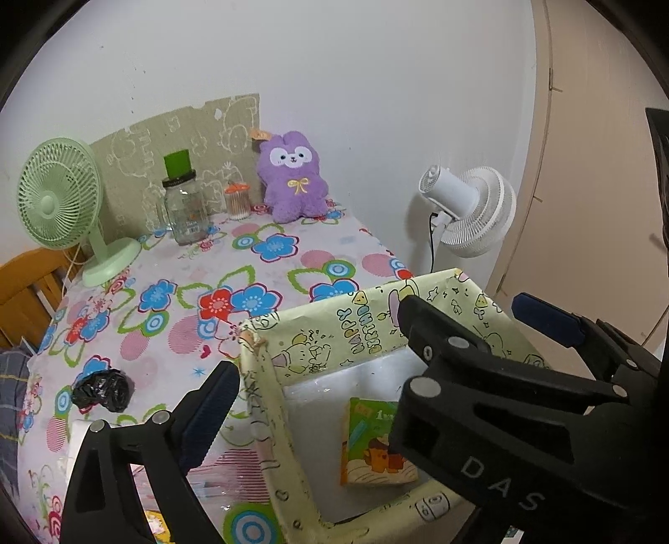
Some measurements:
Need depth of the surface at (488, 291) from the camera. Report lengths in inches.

47.3

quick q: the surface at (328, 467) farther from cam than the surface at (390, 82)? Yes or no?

No.

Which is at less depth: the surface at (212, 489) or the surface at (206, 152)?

surface at (212, 489)

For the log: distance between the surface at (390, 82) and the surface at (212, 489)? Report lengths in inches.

32.9

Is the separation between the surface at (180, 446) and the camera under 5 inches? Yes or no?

Yes.

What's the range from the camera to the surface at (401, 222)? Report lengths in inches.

31.9

